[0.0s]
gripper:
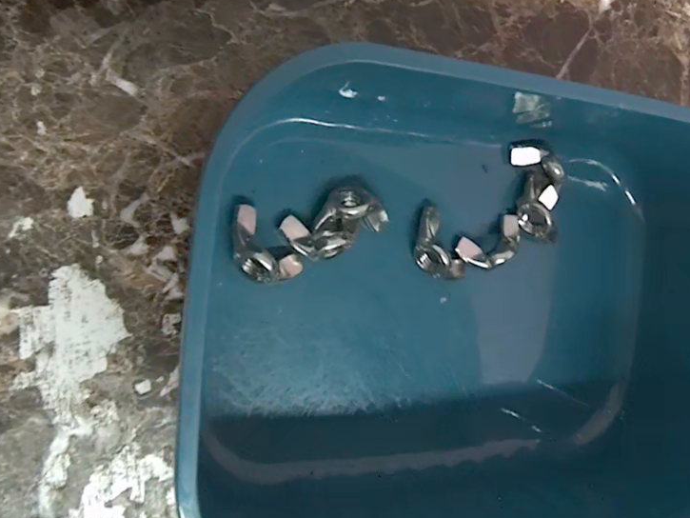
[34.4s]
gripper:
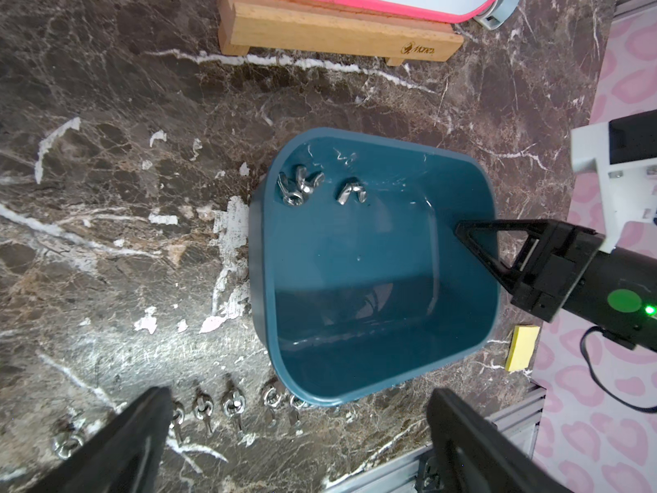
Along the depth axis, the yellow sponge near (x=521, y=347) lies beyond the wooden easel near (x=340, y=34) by 36.0 centimetres.
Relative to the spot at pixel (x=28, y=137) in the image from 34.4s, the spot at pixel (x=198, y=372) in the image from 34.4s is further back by 7.5 centimetres.
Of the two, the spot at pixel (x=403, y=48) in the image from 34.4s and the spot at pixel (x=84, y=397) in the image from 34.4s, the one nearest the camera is the spot at pixel (x=84, y=397) in the image from 34.4s.
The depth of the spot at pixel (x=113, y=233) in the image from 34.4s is 16.5 centimetres.
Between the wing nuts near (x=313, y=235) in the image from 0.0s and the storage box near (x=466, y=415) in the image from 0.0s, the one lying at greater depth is the storage box.
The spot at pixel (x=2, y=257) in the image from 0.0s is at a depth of 21.6 centimetres.
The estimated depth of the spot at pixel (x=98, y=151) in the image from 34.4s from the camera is 15.5 centimetres.
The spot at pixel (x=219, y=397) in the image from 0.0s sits 24.7 centimetres from the camera.
